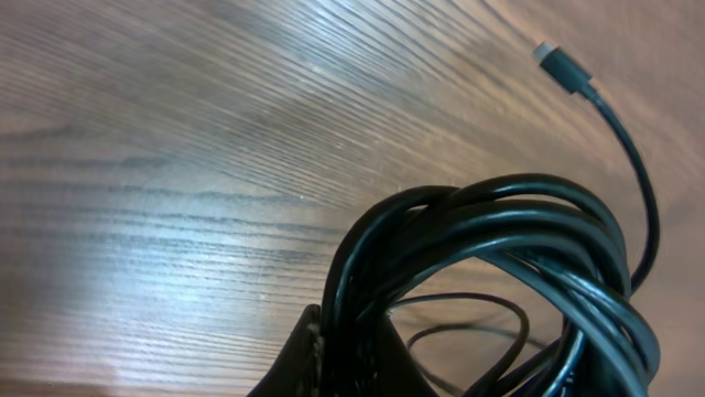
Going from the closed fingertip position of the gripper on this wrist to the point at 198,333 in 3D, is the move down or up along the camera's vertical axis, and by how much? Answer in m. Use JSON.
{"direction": "down", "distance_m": 0.064}

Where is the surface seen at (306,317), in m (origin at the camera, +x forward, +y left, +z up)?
(0.084, 0.011, -0.028)

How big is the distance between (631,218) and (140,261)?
16.25 inches

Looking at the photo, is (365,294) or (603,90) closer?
(365,294)

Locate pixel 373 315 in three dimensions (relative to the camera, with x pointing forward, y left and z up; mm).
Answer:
(87, -5, -28)

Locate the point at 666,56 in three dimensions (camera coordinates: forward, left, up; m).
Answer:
(0.268, -0.236, 0.107)

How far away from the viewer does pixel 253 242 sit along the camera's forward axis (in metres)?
0.241

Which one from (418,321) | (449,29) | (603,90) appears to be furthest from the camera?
(418,321)

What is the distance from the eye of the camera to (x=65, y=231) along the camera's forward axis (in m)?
0.207

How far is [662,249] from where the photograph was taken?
0.367 m

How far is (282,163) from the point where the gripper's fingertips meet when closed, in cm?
14.7

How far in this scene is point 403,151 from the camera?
24.3cm

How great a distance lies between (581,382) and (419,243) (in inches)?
2.87

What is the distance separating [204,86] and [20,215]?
125 millimetres

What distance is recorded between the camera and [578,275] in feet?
0.311

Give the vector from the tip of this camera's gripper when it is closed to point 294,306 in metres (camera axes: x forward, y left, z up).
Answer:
(0.177, 0.044, -0.048)

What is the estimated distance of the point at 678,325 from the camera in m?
0.440

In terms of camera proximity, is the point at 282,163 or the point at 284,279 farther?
the point at 284,279

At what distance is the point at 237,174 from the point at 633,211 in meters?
0.352

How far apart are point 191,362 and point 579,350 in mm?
264

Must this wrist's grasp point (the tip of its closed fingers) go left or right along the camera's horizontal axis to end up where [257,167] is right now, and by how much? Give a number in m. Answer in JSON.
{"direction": "left", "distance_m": 0.058}

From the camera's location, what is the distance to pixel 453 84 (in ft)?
0.760

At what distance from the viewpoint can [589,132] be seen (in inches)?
10.96

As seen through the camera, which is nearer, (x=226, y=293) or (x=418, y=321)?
(x=226, y=293)

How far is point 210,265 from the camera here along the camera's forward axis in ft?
0.788

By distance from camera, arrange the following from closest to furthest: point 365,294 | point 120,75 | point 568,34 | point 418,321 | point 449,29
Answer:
point 365,294 → point 120,75 → point 449,29 → point 568,34 → point 418,321
